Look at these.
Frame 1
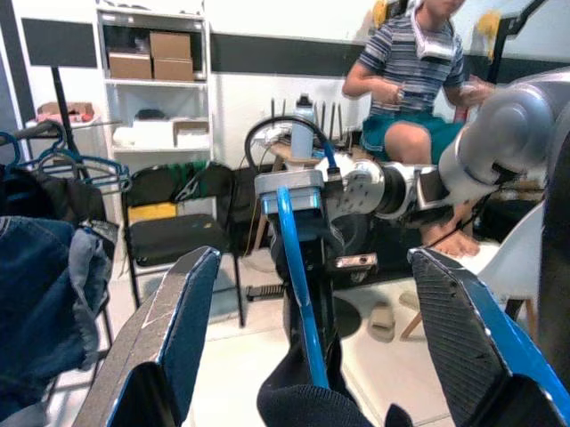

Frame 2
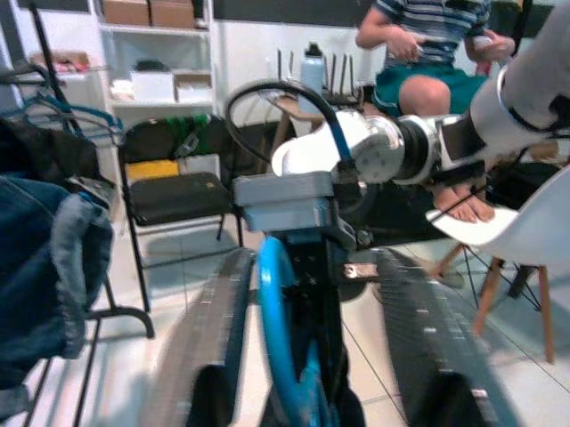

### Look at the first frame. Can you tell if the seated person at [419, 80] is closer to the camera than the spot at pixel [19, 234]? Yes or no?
no

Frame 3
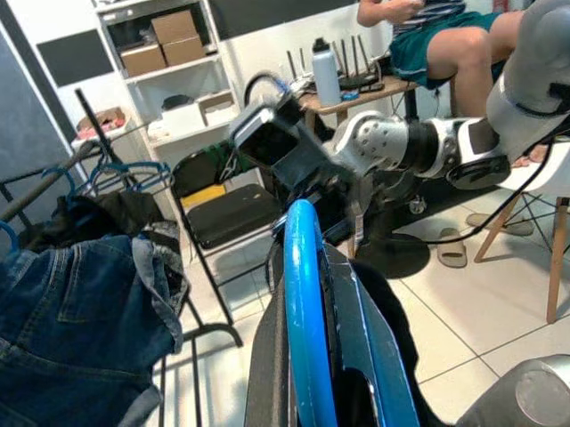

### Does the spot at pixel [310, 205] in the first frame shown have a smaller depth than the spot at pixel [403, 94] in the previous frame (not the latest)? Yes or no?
yes

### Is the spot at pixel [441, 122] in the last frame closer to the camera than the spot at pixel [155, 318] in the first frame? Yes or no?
no

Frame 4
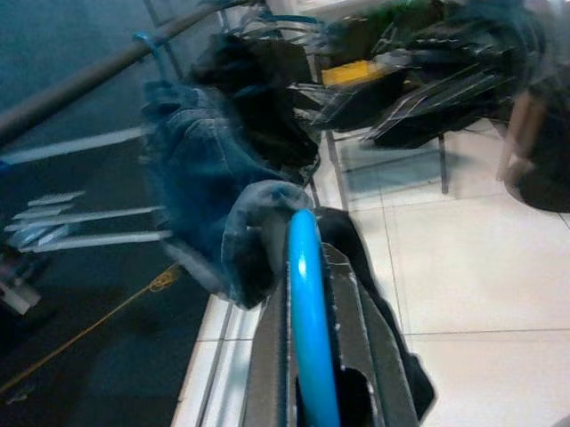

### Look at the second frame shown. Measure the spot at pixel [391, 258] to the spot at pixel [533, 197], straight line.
approx. 988 millimeters

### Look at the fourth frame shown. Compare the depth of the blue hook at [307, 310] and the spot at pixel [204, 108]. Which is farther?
the spot at pixel [204, 108]

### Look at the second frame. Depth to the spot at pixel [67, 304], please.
approx. 527 millimeters

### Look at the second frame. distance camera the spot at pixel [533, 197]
approx. 898 millimeters

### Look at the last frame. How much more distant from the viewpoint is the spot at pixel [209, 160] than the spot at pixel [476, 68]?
approx. 272 millimeters

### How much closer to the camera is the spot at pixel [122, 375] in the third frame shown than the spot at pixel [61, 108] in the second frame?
345 millimeters

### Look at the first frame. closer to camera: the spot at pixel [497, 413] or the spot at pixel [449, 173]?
the spot at pixel [497, 413]

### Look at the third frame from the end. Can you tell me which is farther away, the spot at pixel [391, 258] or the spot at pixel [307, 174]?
the spot at pixel [307, 174]

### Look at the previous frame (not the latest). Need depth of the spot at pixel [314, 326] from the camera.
approx. 65 millimeters

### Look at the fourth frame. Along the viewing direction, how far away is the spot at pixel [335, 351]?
approx. 69 millimeters

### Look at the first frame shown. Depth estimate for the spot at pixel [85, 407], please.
approx. 61 millimeters

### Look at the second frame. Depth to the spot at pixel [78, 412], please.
approx. 914 millimeters

